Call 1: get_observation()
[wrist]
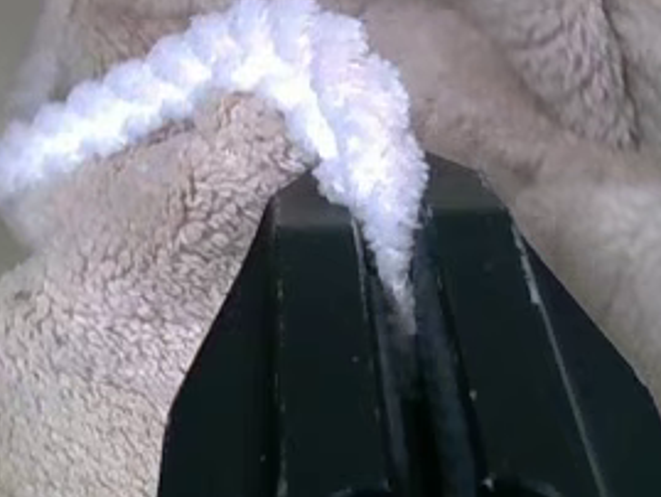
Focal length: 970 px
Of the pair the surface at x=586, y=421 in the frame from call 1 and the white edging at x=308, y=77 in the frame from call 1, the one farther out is the white edging at x=308, y=77 in the frame from call 1.
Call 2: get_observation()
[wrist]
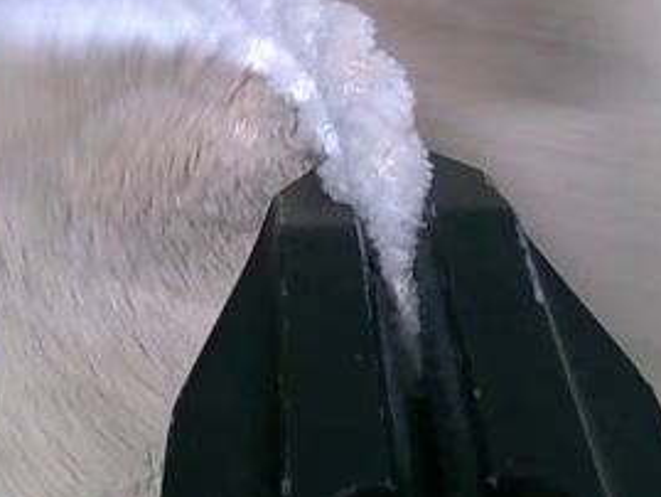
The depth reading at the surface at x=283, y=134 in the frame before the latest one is 9.4 cm.
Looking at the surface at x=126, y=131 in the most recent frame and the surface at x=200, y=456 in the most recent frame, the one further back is the surface at x=126, y=131 in the most recent frame.
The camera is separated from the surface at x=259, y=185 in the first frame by 9.5 cm.
